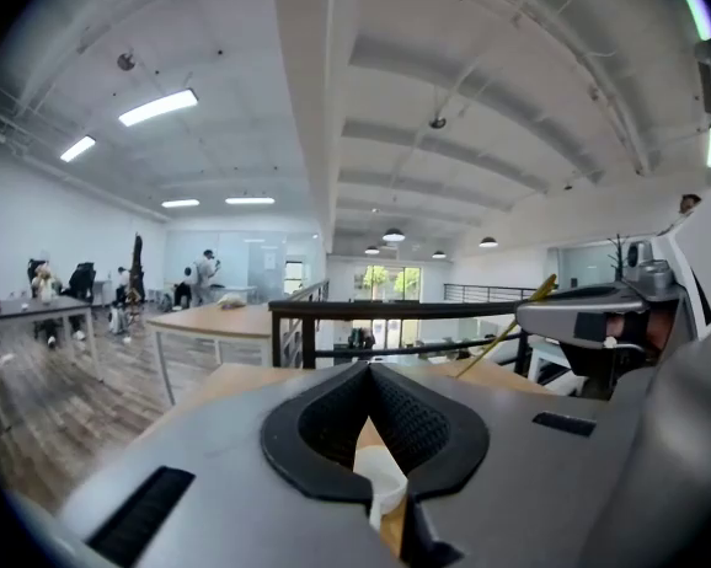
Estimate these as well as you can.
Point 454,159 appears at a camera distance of 9.3 ft.
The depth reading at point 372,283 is 19.7 ft.
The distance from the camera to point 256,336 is 3.4 ft.
